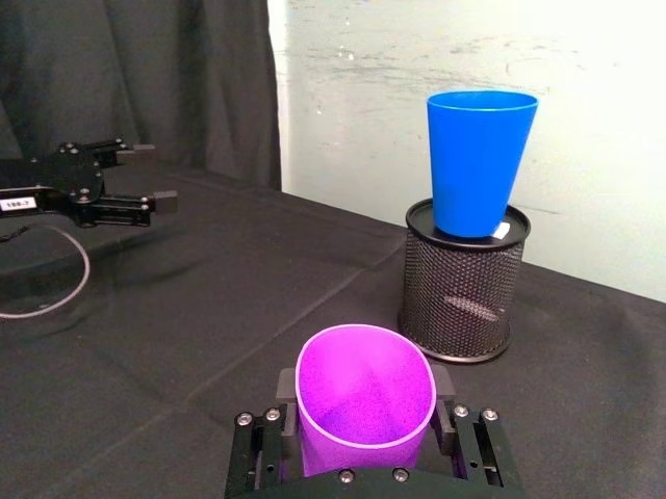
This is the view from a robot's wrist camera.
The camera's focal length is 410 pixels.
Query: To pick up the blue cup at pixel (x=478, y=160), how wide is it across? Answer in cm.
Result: About 5.2 centimeters.
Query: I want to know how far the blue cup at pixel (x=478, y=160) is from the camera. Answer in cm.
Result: Its depth is about 23.1 centimeters.
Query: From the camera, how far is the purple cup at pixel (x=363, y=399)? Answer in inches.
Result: It's roughly 6.8 inches from the lens.
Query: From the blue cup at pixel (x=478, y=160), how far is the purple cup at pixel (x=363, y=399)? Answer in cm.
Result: approx 14.5 centimeters
